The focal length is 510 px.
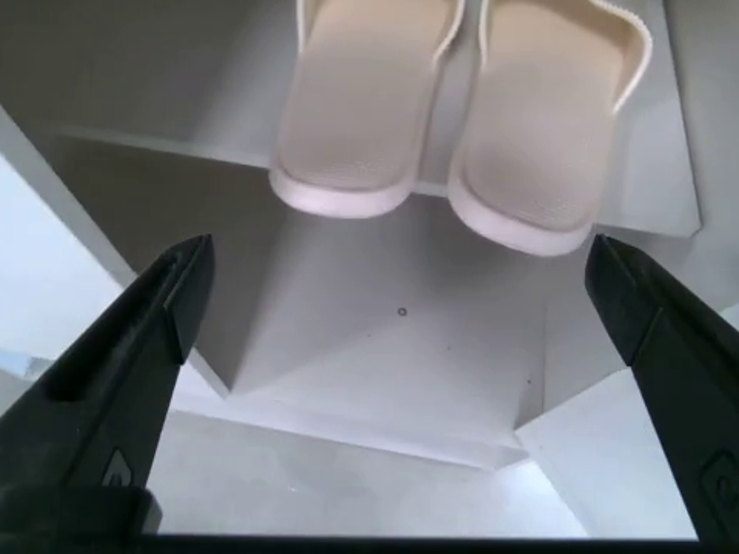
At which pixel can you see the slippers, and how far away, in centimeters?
(527, 139), 24.0 centimeters

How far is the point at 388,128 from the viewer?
0.818 ft

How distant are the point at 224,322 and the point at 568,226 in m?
0.340

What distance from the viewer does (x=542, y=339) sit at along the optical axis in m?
0.465

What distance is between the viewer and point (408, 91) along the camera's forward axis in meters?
0.255

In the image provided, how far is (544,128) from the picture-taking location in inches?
9.57

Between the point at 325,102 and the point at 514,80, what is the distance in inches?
3.76

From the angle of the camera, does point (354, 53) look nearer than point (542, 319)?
Yes

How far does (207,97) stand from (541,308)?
1.129ft

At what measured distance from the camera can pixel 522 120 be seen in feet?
0.800

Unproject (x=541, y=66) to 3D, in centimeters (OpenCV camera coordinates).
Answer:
(8.7, -10.7, 25.4)

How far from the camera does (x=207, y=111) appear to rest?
26.9cm

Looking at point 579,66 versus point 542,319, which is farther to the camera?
point 542,319

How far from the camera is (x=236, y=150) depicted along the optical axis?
0.265 meters

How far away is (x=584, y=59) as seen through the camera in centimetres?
25.6

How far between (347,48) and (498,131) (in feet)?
0.300

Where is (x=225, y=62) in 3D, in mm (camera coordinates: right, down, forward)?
(-81, -120, 281)
